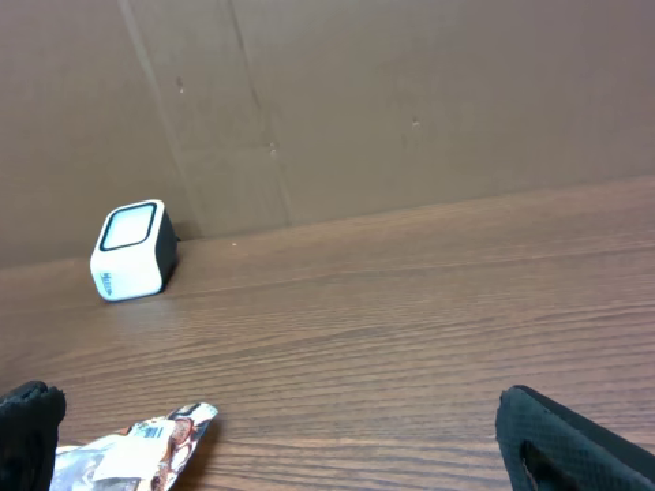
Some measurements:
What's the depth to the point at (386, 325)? about 16.0in
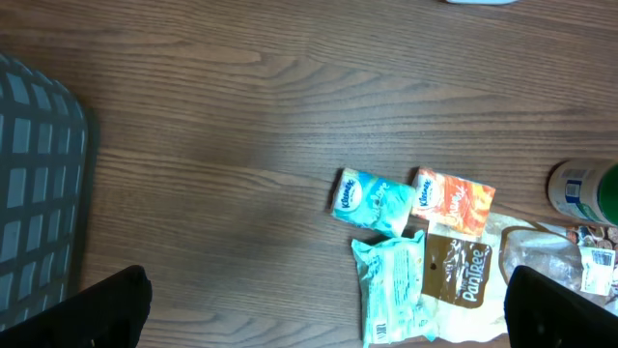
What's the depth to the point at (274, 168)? about 13.3in
